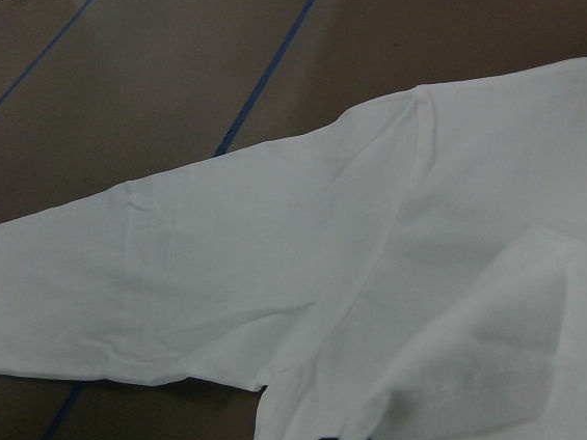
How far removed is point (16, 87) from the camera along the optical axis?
0.661 m

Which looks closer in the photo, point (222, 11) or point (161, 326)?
point (161, 326)

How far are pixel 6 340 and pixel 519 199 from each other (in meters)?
0.419

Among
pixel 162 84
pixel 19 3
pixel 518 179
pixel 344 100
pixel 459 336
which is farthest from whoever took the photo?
pixel 19 3

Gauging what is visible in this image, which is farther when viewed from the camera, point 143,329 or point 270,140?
point 270,140

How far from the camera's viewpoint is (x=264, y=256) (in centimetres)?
36.1

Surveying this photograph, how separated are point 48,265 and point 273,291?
0.763 feet

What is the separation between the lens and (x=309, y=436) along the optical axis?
281 millimetres

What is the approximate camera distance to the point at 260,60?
495 millimetres

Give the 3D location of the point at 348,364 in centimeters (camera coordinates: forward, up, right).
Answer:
(29.5, -8.8, 3.4)

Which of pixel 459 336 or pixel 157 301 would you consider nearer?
pixel 459 336

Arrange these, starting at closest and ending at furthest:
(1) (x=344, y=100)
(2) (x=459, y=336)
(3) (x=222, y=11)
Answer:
(2) (x=459, y=336), (1) (x=344, y=100), (3) (x=222, y=11)

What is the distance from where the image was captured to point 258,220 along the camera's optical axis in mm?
382

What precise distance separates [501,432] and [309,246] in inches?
6.68

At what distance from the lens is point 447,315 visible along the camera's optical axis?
0.253 meters

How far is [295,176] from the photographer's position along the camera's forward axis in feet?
1.287

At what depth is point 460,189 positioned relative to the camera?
0.332m

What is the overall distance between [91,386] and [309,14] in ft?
1.341

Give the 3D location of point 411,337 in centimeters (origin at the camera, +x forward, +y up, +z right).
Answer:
(28.9, -7.1, 7.1)

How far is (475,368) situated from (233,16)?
47.8 centimetres

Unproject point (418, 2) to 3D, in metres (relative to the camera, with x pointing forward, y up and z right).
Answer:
(0.457, 0.210, 0.120)

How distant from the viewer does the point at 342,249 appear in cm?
34.0
